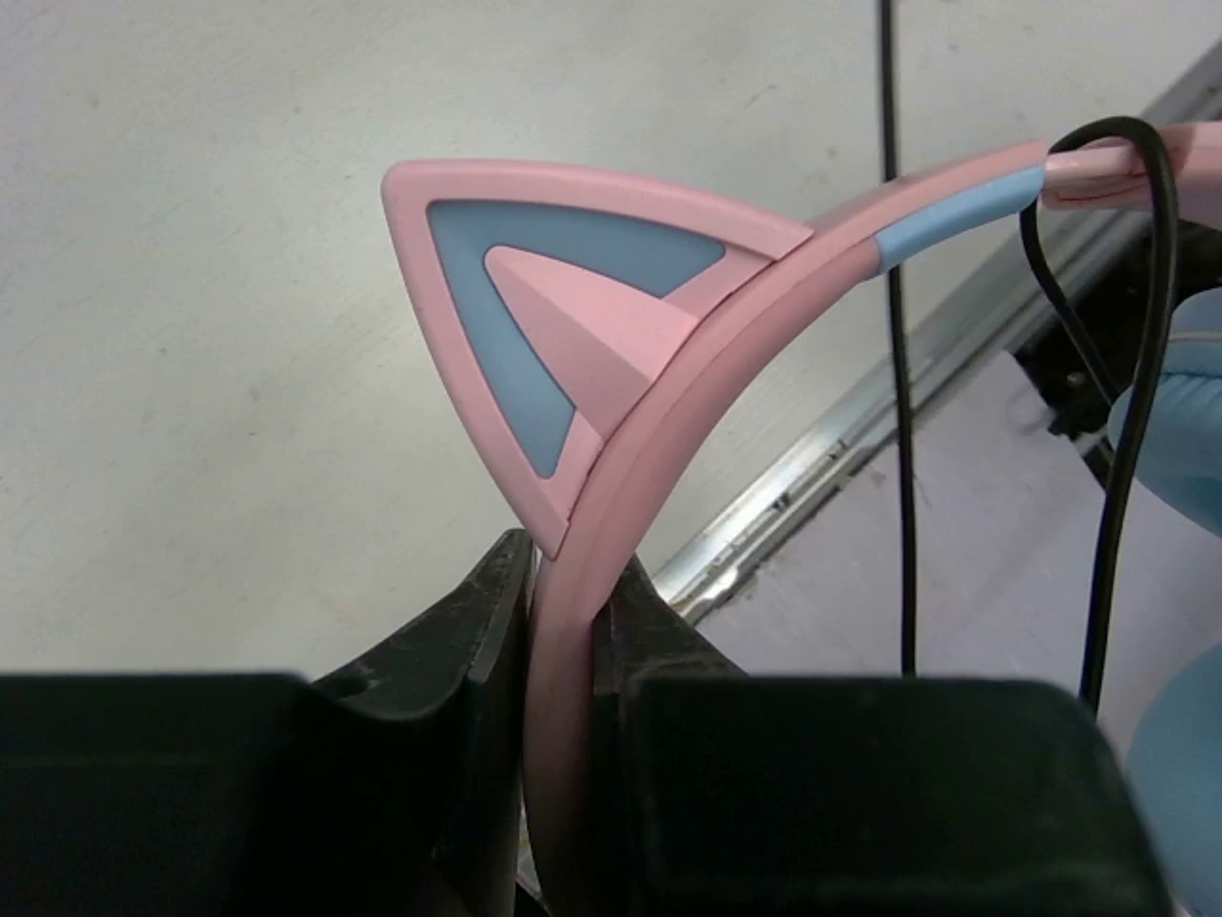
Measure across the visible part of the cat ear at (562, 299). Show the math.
Real size ≈ 4.2 cm
Endpoints: (396, 166), (657, 375)
Apparent size = √((657 − 396)² + (375 − 166)²) = 334 px
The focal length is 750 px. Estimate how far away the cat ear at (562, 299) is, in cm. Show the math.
Depth = focal length × real size / apparent size = 750 × 4.2 / 334 = 9.4 cm
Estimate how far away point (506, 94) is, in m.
0.381
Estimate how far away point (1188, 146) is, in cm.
9.7
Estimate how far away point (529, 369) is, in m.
0.099
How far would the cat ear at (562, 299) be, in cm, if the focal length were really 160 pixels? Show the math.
Depth = focal length × real size / apparent size = 160 × 4.2 / 334 = 2.0 cm
